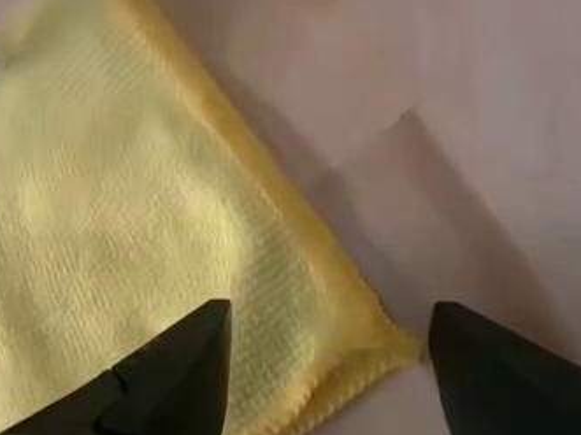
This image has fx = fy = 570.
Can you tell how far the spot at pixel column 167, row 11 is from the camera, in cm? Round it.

Close to 15 cm.

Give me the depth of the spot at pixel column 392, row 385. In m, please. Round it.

It's 0.11 m away.

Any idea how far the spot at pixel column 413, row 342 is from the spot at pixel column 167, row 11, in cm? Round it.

Roughly 11 cm in a straight line.

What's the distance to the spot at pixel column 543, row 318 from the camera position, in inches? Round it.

Depth: 4 in.

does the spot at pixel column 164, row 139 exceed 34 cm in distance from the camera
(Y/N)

N

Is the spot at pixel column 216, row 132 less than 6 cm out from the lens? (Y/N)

N

